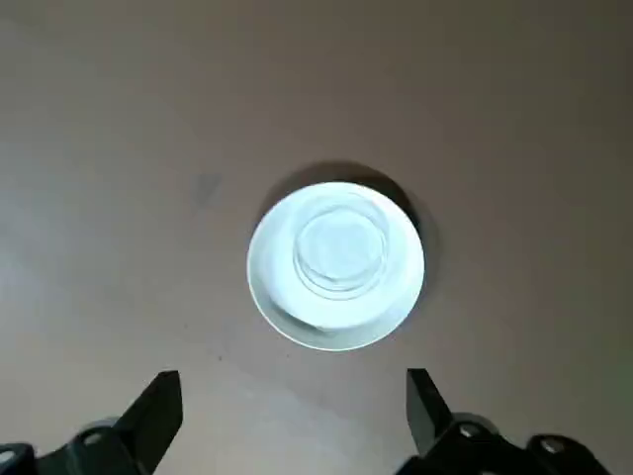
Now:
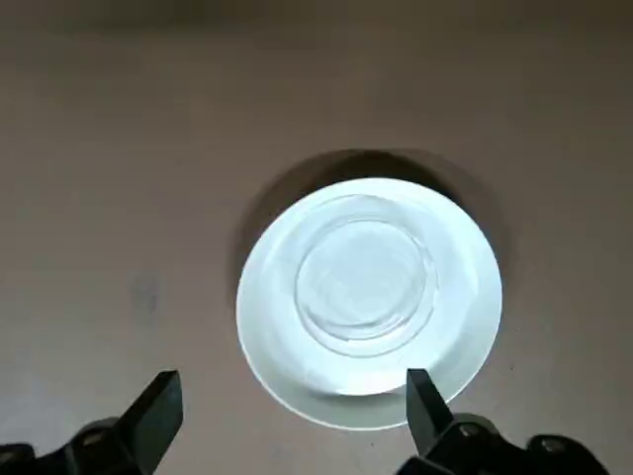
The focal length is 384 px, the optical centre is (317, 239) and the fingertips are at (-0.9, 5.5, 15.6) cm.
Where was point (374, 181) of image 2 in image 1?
[374, 192]
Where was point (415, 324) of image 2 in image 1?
[358, 292]
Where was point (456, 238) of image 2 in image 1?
[407, 250]
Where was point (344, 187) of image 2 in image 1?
[355, 188]
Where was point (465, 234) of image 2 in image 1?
[413, 249]
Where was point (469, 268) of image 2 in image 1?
[406, 273]
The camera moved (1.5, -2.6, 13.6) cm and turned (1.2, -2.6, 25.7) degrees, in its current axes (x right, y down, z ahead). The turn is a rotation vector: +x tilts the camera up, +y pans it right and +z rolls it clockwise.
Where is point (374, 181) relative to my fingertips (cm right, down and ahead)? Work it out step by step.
In image 1: (374, 192)
Lens distortion: small
Corrected for the turn = (374, 192) rotated by (-1.2, 2.6, -25.7) degrees = (367, 176)
Shift in x = 367 - 374 = -7 px, too small to triangulate
Depth ≈ 24.7 cm
Right of the camera = (x - centre x) × depth / focal length = (374 - 317) × 24.7 / 384 = 3.7 cm
Down from the camera = (y - centre y) × depth / focal length = (181 - 239) × 24.7 / 384 = -3.7 cm
Offset = (right, down, depth) - fingertips = (3.7, -3.7, 24.7) - (-0.9, 5.5, 15.6) = (4.6, -9.2, 9.1) cm
Between the fingers? no
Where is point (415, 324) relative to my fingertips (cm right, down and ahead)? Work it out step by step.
In image 1: (358, 292)
Lens distortion: small
Corrected for the turn = (358, 292) rotated by (-1.2, 2.6, -25.7) degrees = (396, 273)
Shift in y = 273 - 324 = -51 px
Pixels from centre = 273 - 239 = 34 px
Depth = (focal length × move down - pixels from centre × move ahead) / shift = (384 × (-2.6) - 34 × 13.6) / (-51) = (-998.4 - 462.4) / (-51) = -1460.8 / (-51) = 28.6 cm
Right of the camera = (x - centre x) × depth / focal length = (415 - 317) × 28.6 / 384 = 7.3 cm
Down from the camera = (y - centre y) × depth / focal length = (324 - 239) × 28.6 / 384 = 6.3 cm
Offset = (right, down, depth) - fingertips = (7.3, 6.3, 28.6) - (-0.9, 5.5, 15.6) = (8.2, 0.8, 13.0) cm
Between the fingers? no
